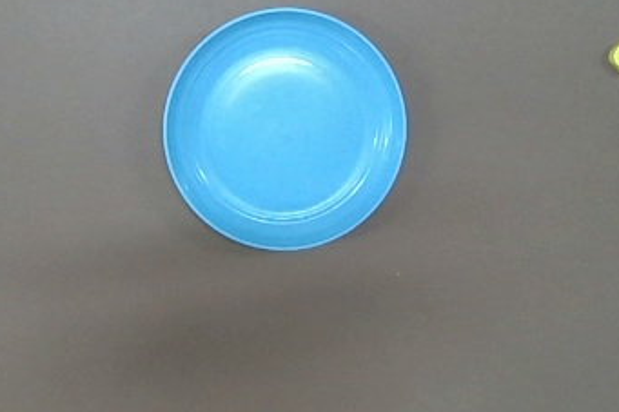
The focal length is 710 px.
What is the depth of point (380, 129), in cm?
58.2
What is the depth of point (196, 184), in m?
0.58
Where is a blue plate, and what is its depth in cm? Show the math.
Location: (284, 111)
Edges: (164, 129), (405, 129)
Span in pixels = 405 - 164 = 241 px
Actual span ≈ 19.7 cm
Depth = focal length · actual span / span in pixels = 710 · 19.7 / 241 = 58.0 cm
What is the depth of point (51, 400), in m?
0.63
